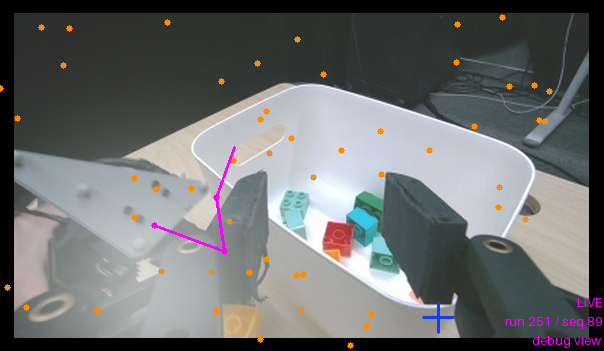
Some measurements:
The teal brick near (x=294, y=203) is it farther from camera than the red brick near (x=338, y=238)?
yes
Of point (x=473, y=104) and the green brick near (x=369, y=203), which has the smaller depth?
the green brick near (x=369, y=203)
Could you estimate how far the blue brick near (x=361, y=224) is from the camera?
approximately 0.332 meters
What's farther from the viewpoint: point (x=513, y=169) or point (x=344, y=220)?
point (x=344, y=220)
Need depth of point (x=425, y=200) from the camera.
approximately 0.080 meters
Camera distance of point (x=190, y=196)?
approximately 0.169 meters
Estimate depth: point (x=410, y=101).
approximately 1.759 meters
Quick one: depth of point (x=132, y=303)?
approximately 0.062 meters
